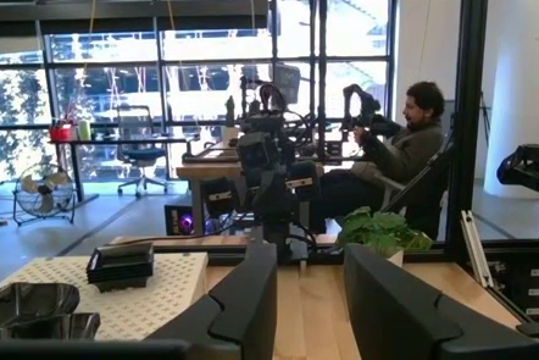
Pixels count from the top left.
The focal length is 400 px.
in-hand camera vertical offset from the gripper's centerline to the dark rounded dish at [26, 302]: down: 147 mm
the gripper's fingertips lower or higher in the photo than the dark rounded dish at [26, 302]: higher
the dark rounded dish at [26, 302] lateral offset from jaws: left: 228 mm
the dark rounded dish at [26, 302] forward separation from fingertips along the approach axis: 190 mm
